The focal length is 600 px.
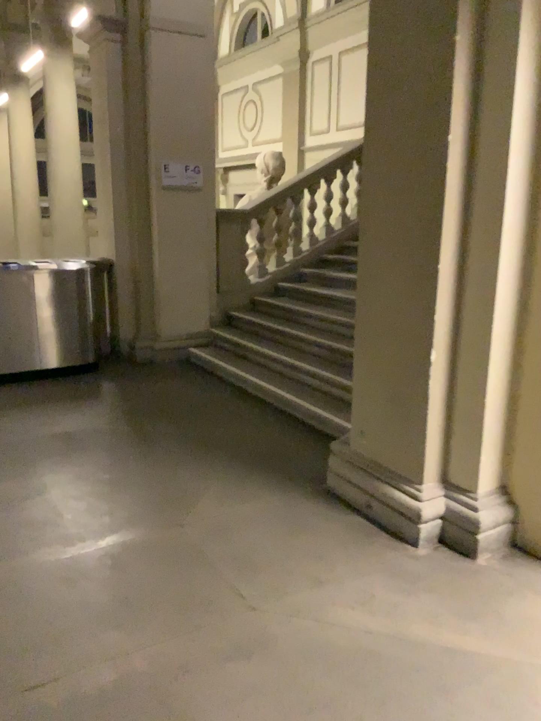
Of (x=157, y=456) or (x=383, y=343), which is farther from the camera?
(x=157, y=456)

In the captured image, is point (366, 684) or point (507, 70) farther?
point (507, 70)

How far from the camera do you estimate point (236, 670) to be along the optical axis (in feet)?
6.48

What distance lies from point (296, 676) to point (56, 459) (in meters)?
2.21

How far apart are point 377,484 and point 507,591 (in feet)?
2.46

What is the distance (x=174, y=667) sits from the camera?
198cm

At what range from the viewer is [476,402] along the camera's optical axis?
2.70m

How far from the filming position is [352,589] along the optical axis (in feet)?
7.93

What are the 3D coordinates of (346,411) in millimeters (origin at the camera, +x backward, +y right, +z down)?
(-4234, 543, 412)

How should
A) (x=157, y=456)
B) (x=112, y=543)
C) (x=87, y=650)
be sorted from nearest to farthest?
1. (x=87, y=650)
2. (x=112, y=543)
3. (x=157, y=456)

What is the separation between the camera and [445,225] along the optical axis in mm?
2564

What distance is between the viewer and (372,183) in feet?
9.32

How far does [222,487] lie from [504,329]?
66.4 inches

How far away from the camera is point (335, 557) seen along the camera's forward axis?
8.66 ft

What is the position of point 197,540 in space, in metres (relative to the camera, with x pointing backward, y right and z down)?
(-2.76, -0.33, 0.86)

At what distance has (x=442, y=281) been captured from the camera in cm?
261

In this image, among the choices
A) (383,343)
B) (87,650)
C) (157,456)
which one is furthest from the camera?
(157,456)

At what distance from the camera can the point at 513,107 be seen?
7.77ft

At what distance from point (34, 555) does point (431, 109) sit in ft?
8.39

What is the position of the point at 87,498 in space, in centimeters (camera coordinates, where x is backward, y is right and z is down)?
(-316, -95, 77)

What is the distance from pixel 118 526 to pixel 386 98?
2352 mm

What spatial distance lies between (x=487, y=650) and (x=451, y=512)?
70 cm

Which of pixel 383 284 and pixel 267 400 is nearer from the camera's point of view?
pixel 383 284
